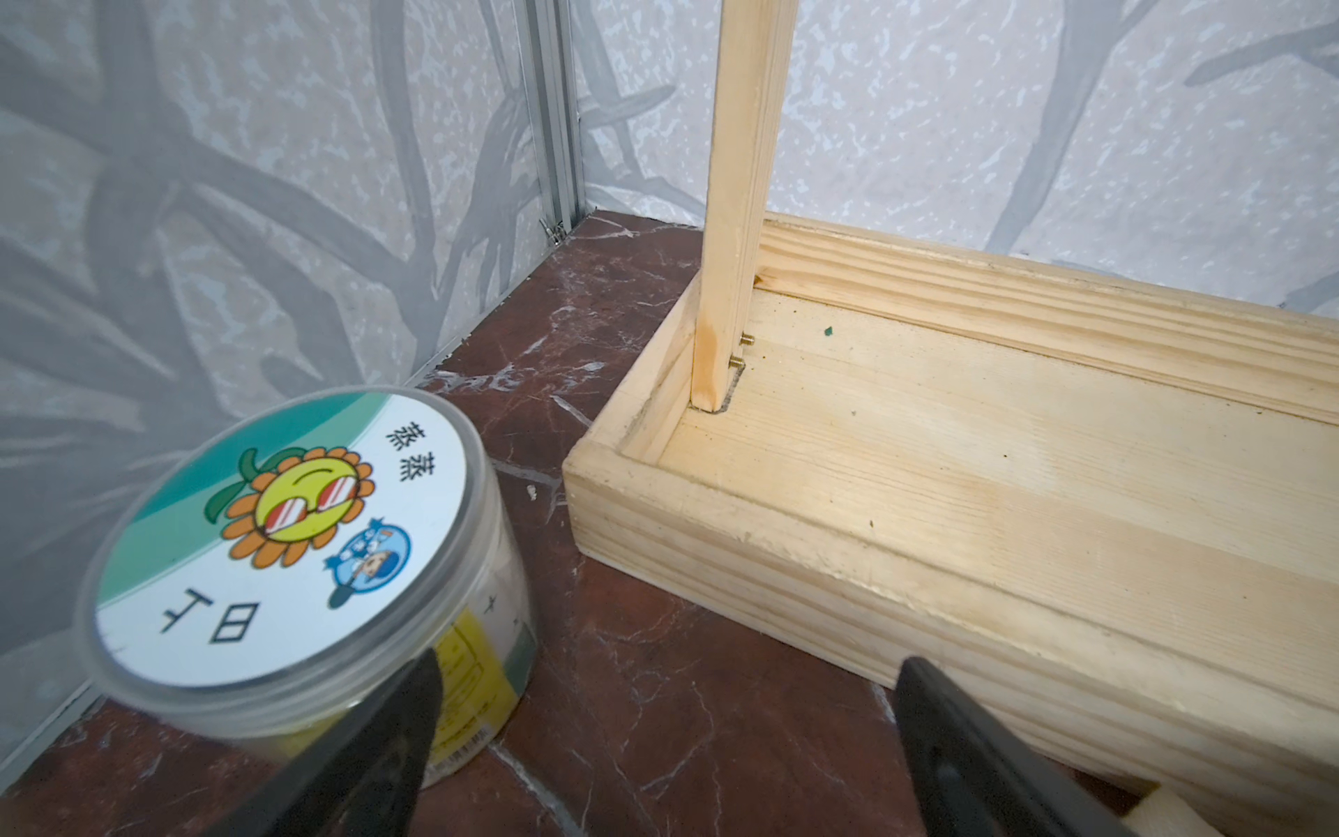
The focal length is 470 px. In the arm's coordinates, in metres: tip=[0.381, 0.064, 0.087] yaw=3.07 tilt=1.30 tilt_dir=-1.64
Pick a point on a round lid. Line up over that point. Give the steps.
Round lid: pixel (248, 577)
Going straight down, the gripper lands at: (661, 780)
Offset right in the image ≈ -0.088 m
Offset up in the image ≈ 0.015 m
Image right, in the arm's axes = (cos(yaw), sin(yaw)) = (cos(3.07), sin(3.07)) = (-0.997, 0.072)
Image up, in the arm's axes = (-sin(yaw), cos(yaw)) = (-0.072, -0.997)
Move = offset right × image right + offset up × image up = -0.088 × (-0.997, 0.072) + 0.015 × (-0.072, -0.997) = (0.087, -0.021) m
Goal = tip + move = (0.381, 0.064) + (0.087, -0.021) = (0.468, 0.043) m
Length of the move = √(0.087² + (-0.021)²) = 0.089 m
Lined up before the move (within 0.02 m)? 0.089 ≥ 0.02, so no
